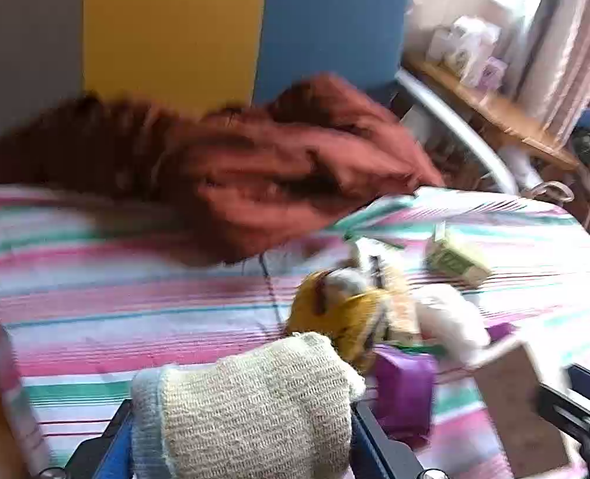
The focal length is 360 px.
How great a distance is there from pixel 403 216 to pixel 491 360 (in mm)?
200

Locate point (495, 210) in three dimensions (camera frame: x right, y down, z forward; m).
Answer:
(0.290, -0.055, 0.463)

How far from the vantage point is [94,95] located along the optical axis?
0.39 meters

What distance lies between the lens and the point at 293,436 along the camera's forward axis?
8.8 cm

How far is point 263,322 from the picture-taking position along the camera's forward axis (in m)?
0.24

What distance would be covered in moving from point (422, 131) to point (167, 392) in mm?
1519

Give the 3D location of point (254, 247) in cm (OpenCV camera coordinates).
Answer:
(-2.9, 0.6, 26.1)

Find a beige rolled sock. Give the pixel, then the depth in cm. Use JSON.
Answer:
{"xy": [245, 434], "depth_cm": 8.6}

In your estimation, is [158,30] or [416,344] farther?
[158,30]

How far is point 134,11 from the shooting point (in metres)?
0.58

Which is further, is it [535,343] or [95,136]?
[95,136]

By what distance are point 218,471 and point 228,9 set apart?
808 mm

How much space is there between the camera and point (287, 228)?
0.28m

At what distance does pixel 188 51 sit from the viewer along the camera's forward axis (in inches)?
26.65

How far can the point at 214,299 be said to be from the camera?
0.809 ft

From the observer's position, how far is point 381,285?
0.28 metres

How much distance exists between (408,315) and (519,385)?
10.4cm

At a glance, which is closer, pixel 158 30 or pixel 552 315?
pixel 552 315
